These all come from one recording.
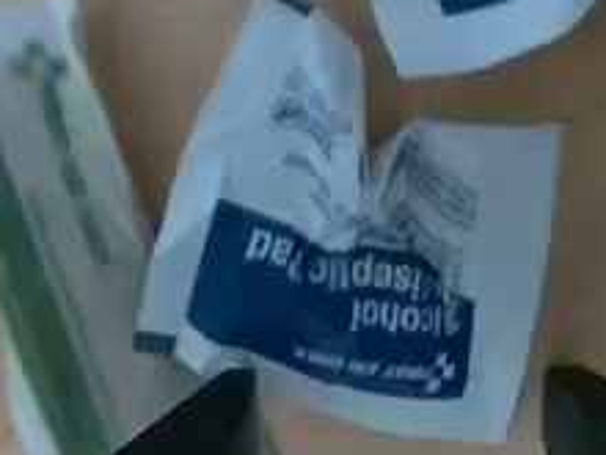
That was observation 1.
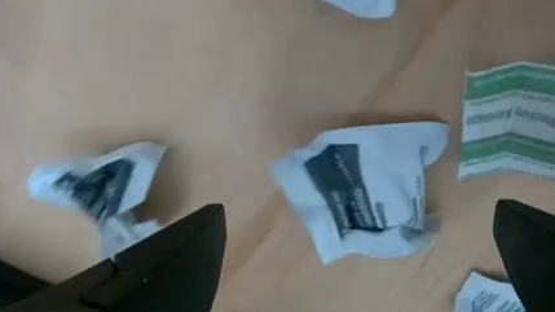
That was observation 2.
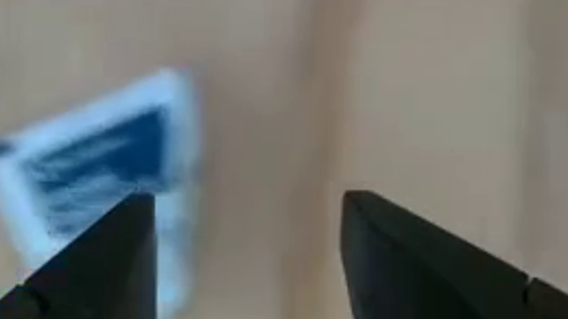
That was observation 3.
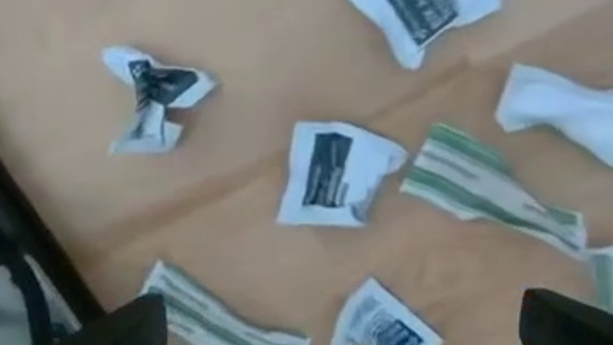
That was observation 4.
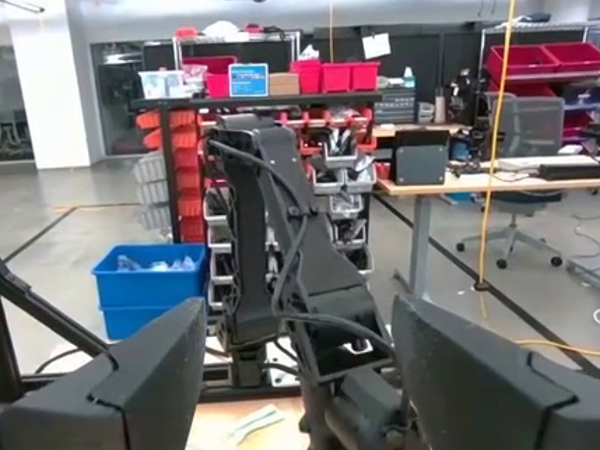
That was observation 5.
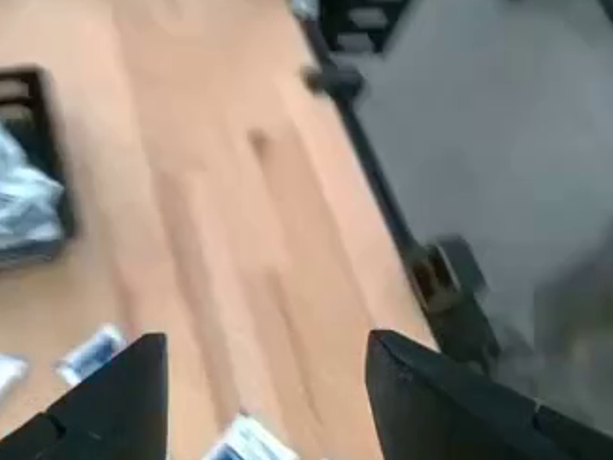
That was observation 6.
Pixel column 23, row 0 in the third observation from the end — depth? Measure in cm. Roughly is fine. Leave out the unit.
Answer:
24
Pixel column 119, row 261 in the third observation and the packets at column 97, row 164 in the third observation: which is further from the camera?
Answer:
packets at column 97, row 164 in the third observation
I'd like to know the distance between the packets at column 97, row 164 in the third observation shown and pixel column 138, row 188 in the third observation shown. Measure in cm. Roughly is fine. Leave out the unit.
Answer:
1
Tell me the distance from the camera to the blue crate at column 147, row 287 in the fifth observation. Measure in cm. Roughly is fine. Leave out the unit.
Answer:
228
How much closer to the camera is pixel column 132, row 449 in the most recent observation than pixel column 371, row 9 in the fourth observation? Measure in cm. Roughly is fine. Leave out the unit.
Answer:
16
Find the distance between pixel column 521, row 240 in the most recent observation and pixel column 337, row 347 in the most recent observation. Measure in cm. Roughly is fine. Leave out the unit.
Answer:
128
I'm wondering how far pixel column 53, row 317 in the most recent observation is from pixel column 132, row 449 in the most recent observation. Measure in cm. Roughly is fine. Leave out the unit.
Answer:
37
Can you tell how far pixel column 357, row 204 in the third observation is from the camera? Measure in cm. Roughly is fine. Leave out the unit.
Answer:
10
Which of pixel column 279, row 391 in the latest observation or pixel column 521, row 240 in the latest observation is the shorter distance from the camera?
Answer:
pixel column 279, row 391 in the latest observation
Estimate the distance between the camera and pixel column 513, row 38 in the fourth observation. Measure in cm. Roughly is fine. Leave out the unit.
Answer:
23
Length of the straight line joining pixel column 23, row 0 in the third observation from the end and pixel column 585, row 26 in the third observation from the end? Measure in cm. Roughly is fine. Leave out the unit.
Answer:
24
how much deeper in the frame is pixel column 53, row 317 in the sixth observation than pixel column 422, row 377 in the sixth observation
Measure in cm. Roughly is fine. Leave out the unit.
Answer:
32
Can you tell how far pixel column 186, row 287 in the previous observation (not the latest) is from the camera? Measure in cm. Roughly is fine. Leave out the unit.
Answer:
229
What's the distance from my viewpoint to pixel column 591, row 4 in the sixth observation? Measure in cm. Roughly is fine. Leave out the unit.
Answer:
222
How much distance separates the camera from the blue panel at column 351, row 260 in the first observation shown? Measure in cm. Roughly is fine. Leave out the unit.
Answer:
10
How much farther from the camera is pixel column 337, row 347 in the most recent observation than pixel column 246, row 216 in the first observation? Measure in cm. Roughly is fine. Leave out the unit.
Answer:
36
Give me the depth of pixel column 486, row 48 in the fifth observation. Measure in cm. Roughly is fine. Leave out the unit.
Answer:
550
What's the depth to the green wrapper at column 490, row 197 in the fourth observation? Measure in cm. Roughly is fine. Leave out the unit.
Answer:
25
